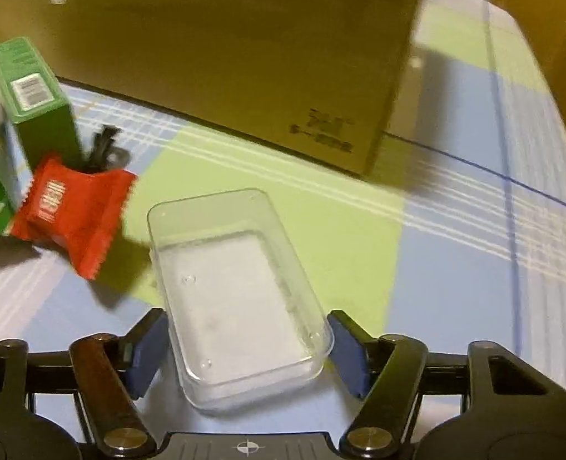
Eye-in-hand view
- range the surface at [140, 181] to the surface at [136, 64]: 8.0 cm
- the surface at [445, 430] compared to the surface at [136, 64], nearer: The surface at [445, 430]
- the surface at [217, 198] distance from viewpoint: 17.9 cm
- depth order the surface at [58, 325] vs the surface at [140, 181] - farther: The surface at [140, 181]
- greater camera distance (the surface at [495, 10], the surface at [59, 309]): The surface at [495, 10]
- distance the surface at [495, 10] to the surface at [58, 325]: 67.8 cm
